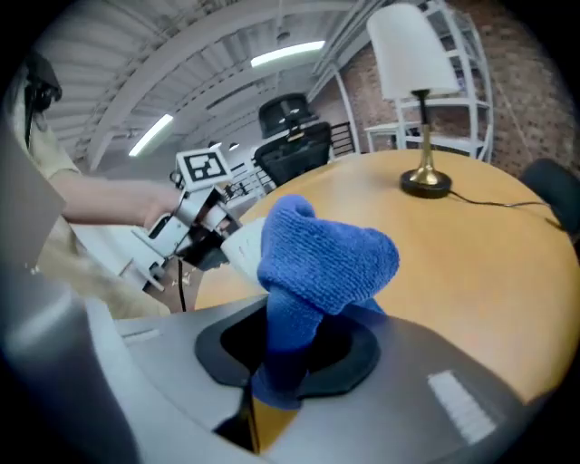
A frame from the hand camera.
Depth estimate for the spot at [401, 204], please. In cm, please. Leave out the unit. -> 24.6
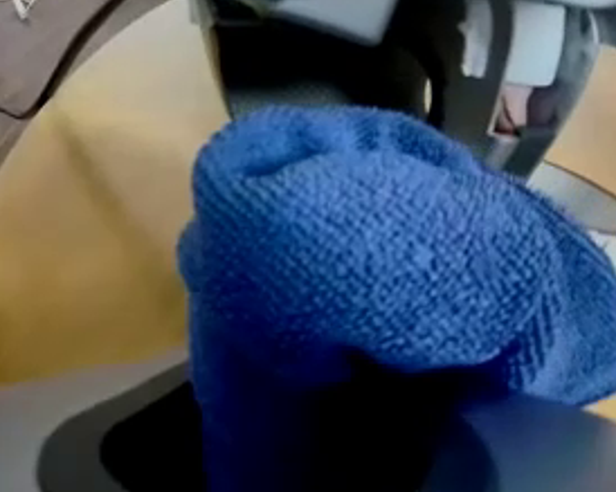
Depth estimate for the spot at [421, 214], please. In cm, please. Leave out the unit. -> 6.4
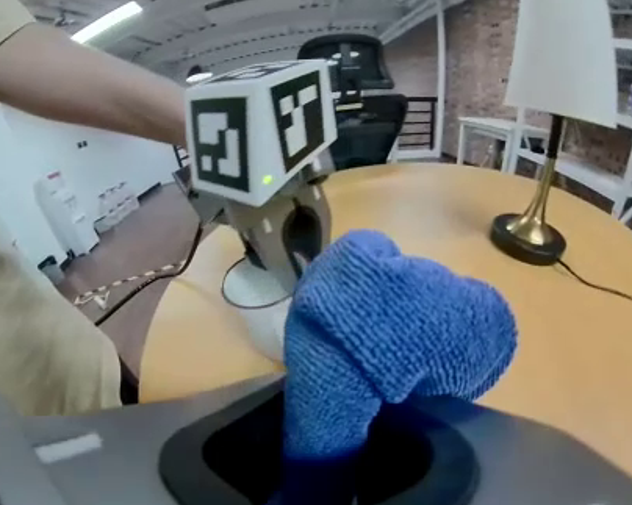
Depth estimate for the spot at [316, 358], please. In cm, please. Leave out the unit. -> 6.9
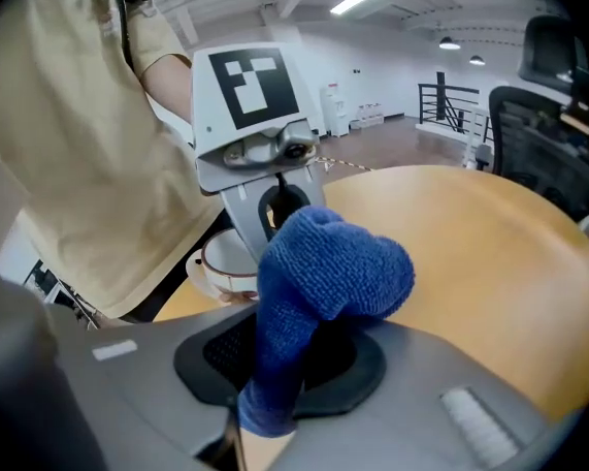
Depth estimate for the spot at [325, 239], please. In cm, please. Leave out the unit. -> 6.8
